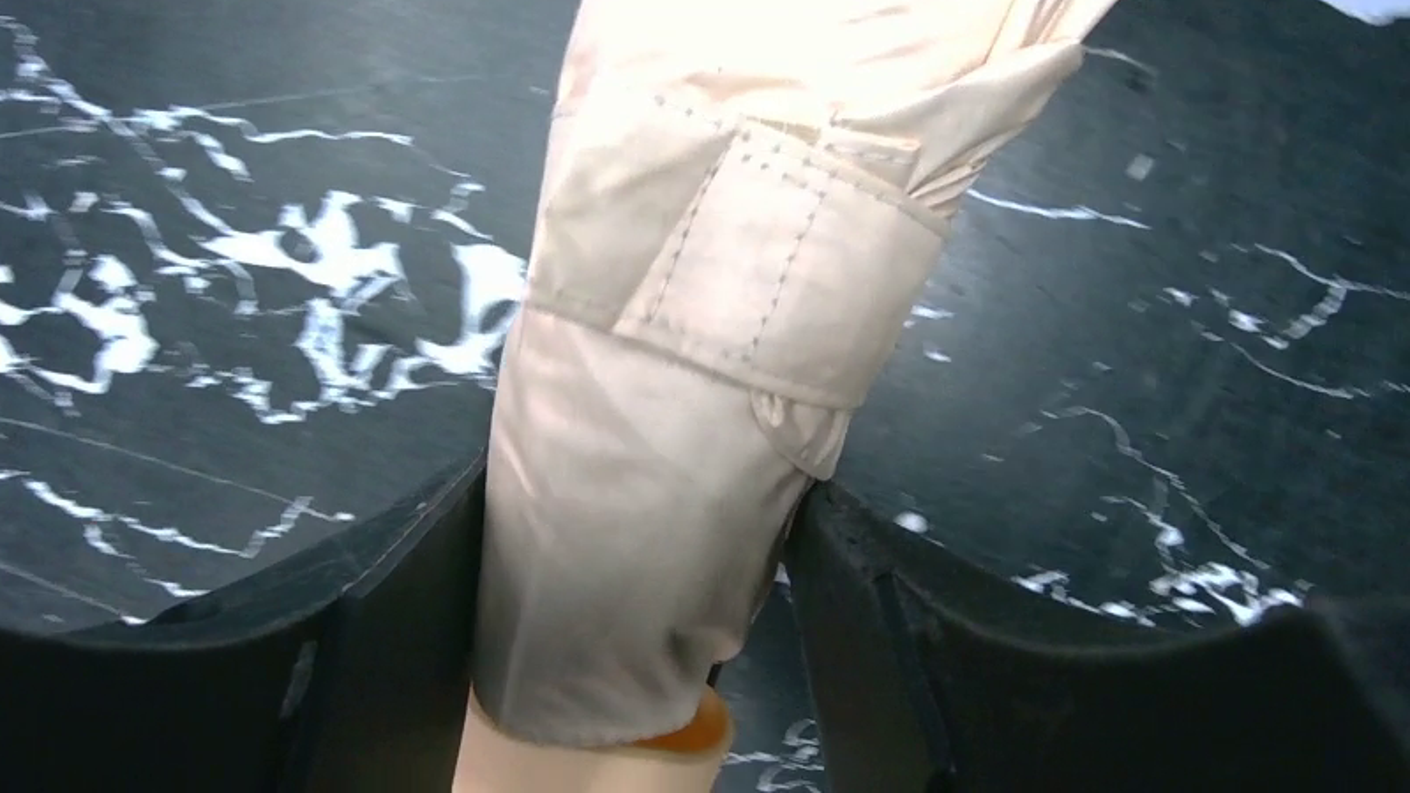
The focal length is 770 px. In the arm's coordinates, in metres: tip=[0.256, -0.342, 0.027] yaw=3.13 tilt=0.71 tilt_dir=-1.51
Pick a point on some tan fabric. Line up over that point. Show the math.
Tan fabric: pixel (800, 85)
Going straight down, the gripper lands at: (636, 466)
Offset right in the image ≈ 0.024 m
Offset up in the image ≈ 0.062 m
Image right, in the arm's axes = (cos(yaw), sin(yaw)) = (cos(3.13), sin(3.13)) = (-1.000, 0.012)
Image up, in the arm's axes = (-sin(yaw), cos(yaw)) = (-0.012, -1.000)
Move = offset right × image right + offset up × image up = 0.024 × (-1.000, 0.012) + 0.062 × (-0.012, -1.000) = (-0.025, -0.062) m
New position = tip + move = (0.256, -0.342) + (-0.025, -0.062) = (0.231, -0.404) m
Distance to move = √((-0.025)² + (-0.062)²) = 0.067 m
Lined up to begin with (within 0.02 m)? 0.067 ≥ 0.02, so no
